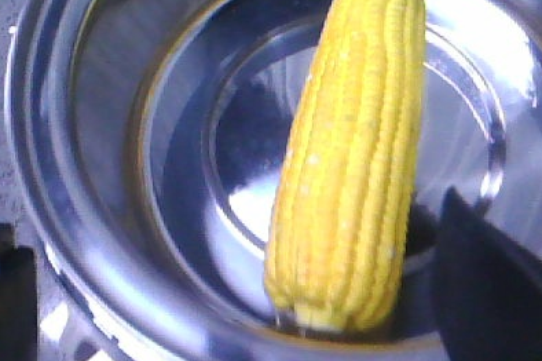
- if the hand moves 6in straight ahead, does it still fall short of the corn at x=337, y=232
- Nope.
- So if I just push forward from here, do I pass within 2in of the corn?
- Nope.
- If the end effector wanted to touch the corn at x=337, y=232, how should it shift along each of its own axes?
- Right 1.5in, then down 2.4in, then forward 4.1in.
